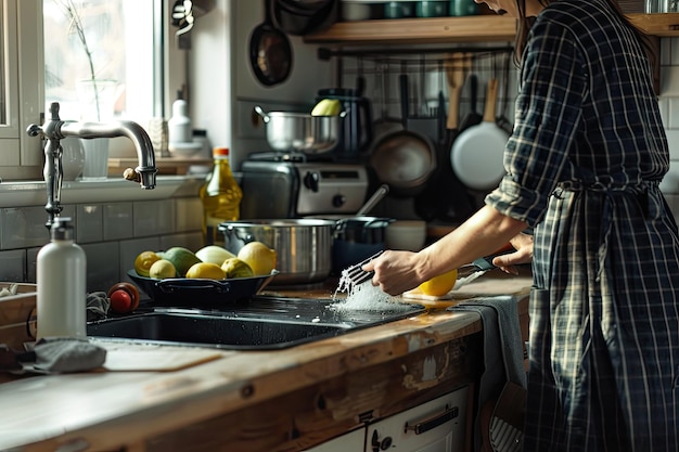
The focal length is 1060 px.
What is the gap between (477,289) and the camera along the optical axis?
2.53 metres

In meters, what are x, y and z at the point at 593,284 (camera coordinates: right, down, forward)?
(0.45, 0.10, 1.88)

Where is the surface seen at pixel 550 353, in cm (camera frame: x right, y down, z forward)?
(39, 23, 195)

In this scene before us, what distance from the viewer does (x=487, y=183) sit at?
10.9ft

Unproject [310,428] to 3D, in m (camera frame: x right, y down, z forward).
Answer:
(-0.05, 0.32, 1.70)

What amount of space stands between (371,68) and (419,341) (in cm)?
178

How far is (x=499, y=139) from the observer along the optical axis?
331 centimetres

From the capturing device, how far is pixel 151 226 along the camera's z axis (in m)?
2.64

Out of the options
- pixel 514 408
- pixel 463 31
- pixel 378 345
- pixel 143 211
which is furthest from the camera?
pixel 463 31

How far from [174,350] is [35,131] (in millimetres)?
718

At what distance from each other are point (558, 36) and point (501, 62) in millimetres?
1596

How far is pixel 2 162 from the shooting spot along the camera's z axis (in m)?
2.32

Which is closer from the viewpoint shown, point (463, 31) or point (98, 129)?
point (98, 129)

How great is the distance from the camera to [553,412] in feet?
6.36

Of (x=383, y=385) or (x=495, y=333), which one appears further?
(x=495, y=333)

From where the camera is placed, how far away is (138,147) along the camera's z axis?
2041 millimetres

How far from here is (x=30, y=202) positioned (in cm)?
226

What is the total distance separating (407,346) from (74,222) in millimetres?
915

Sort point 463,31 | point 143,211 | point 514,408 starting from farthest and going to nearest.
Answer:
point 463,31, point 143,211, point 514,408

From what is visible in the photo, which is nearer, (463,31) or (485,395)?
(485,395)

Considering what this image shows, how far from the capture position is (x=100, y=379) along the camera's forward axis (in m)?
1.50

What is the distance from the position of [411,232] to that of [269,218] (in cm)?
41

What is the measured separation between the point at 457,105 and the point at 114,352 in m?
1.97
